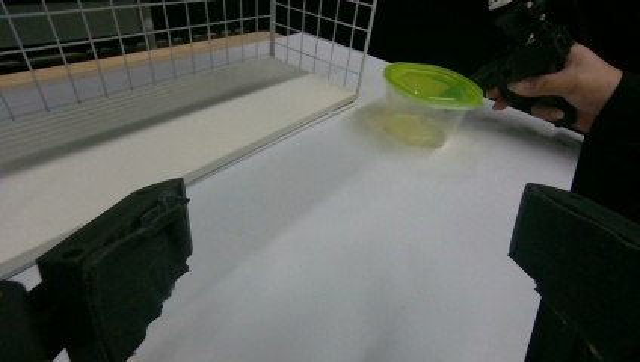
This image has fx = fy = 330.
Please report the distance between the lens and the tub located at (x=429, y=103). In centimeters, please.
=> It's about 32.2 cm away.
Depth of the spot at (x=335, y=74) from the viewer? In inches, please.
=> Around 18.8 in.
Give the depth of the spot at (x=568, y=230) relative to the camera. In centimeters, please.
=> Estimated at 7.1 cm.
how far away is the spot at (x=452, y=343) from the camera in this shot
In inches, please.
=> Roughly 7.4 in.
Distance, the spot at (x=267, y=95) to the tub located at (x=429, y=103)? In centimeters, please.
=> About 17.6 cm, straight-line.
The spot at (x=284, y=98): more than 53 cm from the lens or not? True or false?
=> False.
